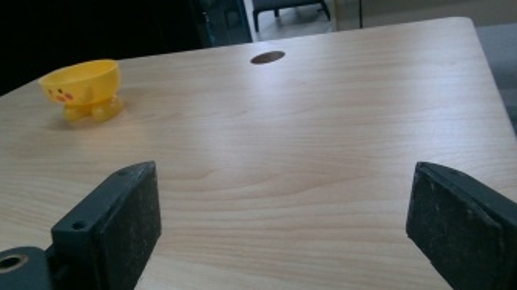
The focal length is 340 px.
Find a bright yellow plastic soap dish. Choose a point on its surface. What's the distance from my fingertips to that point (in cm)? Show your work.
Where the fingertips would meet: at (283, 189), depth ≈ 11.2 cm
Bright yellow plastic soap dish: at (81, 85), depth ≈ 37.9 cm
Ahead = object depth - fingertip depth = 37.9 - 11.2 = 26.7 cm
Right of the fingertips ≈ -20.9 cm
Down from the fingertips ≈ -9.8 cm
Distance = √(ahead² + right² + down²) = √(26.7² + (-20.9)² + (-9.8)²) = 35.3 cm
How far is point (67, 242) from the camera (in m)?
0.06
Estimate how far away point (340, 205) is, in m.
0.20
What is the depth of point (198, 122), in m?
0.34
